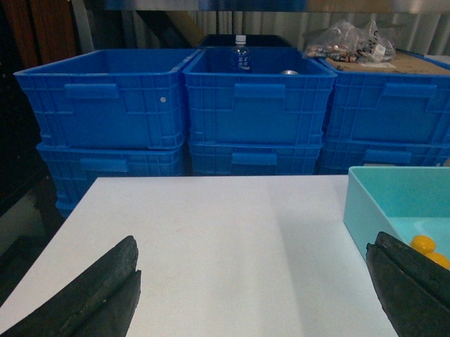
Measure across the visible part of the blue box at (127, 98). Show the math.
True size ≈ 31.5 cm
Edge pixels: (28, 98), (186, 98)
Size in pixels = 186 − 28 = 158 px
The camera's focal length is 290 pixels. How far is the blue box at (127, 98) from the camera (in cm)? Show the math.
Distance from the camera = focal length × true size / size in pixels = 290 × 31.5 / 158 = 57.8 cm
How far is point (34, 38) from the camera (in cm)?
81.3
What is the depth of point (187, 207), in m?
0.533
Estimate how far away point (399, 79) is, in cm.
60.2
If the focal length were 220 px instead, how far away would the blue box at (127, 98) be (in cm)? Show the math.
Distance from the camera = focal length × true size / size in pixels = 220 × 31.5 / 158 = 43.9 cm
